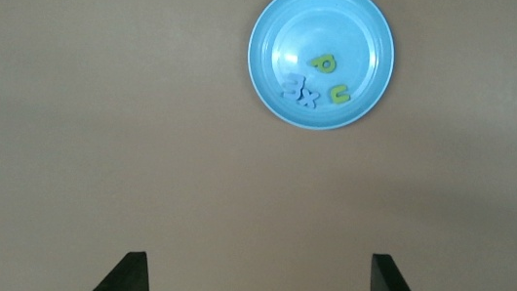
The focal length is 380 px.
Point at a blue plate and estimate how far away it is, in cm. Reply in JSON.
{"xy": [320, 55], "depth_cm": 53.5}
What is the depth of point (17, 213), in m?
0.62
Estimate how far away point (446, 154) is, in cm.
54.1
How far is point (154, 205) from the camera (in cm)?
59.4
